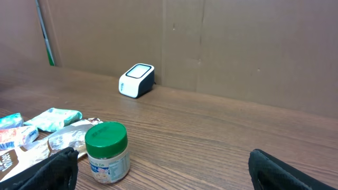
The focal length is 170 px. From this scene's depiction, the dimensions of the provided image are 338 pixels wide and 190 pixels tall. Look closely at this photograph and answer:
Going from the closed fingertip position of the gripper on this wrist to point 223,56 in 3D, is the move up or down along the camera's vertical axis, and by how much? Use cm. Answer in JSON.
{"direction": "up", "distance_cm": 16.1}

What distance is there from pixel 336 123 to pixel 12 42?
1.35 metres

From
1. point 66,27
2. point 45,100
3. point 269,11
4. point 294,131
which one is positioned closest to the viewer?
point 294,131

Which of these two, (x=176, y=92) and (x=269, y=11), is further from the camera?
(x=176, y=92)

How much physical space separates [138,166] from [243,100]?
43.1 centimetres

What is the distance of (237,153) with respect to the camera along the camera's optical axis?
1.173 ft

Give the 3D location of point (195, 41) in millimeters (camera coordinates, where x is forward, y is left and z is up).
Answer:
(585, -96, 180)

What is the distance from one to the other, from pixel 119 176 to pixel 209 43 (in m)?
0.47

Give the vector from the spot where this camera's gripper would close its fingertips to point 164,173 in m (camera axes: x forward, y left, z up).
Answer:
(0.215, 0.005, -0.109)

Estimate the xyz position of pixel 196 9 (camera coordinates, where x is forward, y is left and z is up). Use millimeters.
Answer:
(546, -94, 272)

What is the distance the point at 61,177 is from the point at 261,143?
41.2cm

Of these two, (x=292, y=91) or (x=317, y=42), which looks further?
(x=292, y=91)

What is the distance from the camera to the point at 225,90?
60.4 cm

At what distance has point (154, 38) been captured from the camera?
647 millimetres

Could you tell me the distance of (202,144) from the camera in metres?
0.38

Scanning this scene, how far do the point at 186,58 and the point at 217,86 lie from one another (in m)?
0.15

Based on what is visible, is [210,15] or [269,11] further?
[210,15]

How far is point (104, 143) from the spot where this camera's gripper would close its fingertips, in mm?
193

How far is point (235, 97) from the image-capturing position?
60.0 centimetres

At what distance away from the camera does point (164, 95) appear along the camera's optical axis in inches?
24.24

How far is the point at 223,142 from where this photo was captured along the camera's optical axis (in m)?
0.39

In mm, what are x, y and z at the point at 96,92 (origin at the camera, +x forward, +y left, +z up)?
(628, 259, 8)

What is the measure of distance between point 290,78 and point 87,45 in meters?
0.84

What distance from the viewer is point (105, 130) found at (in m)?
0.29

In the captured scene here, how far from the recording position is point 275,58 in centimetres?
50.7

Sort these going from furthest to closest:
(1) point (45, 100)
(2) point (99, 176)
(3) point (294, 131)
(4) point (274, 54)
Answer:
1. (1) point (45, 100)
2. (4) point (274, 54)
3. (3) point (294, 131)
4. (2) point (99, 176)

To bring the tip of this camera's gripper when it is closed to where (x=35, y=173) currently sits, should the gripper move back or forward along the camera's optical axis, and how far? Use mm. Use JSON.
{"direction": "back", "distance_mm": 30}
